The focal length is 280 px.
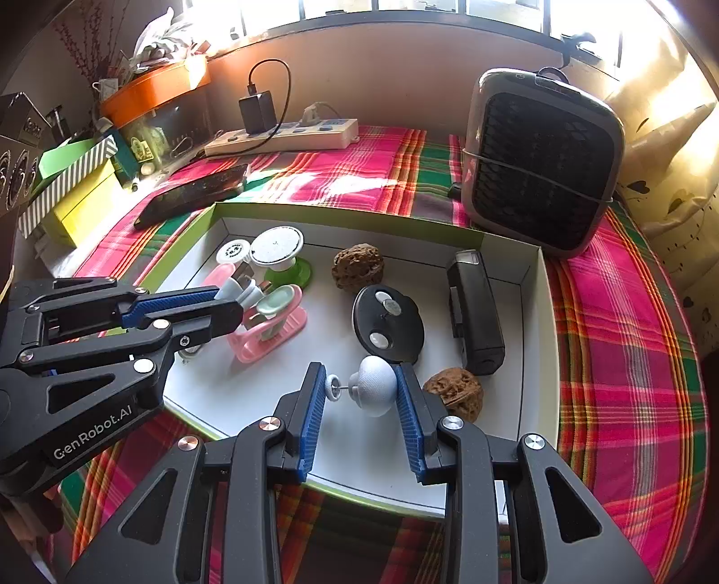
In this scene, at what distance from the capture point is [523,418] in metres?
0.109

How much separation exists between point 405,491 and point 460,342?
83mm

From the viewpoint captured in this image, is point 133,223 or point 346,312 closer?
point 346,312

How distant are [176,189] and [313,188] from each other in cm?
20.9

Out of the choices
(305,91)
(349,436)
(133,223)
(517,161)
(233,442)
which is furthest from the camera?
(305,91)

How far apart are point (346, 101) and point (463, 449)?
0.520 metres

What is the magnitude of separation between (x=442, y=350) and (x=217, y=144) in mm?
448

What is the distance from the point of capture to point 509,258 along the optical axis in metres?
0.149

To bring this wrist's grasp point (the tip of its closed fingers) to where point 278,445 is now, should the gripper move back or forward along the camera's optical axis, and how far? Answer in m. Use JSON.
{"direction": "back", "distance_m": 0.057}

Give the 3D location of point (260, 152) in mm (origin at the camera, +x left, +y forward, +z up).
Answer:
(145, 354, 223)

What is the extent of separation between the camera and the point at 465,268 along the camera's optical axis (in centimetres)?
14.1

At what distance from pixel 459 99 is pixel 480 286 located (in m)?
0.388

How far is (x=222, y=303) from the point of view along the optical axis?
120 millimetres

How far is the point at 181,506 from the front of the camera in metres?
0.040

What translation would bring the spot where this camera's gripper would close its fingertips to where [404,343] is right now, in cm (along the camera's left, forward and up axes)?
(-2.2, 0.4, 1.6)

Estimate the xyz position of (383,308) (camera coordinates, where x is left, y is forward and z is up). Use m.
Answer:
(-0.013, 0.139, -0.003)

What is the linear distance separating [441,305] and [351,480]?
0.107 metres

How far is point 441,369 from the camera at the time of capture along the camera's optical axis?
135 mm

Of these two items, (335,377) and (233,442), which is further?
(335,377)

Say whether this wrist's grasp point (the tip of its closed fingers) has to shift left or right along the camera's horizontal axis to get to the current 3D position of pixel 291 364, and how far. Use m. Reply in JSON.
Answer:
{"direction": "left", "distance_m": 0.036}

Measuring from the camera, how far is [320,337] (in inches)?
5.99

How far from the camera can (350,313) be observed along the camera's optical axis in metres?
0.161

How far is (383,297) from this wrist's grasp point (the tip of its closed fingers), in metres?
0.042

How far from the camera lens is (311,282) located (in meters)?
0.177

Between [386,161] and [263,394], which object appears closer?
[263,394]

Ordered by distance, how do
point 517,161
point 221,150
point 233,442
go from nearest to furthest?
point 233,442
point 517,161
point 221,150

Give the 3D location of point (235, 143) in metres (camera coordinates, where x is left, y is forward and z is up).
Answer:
(0.190, 0.349, 0.245)
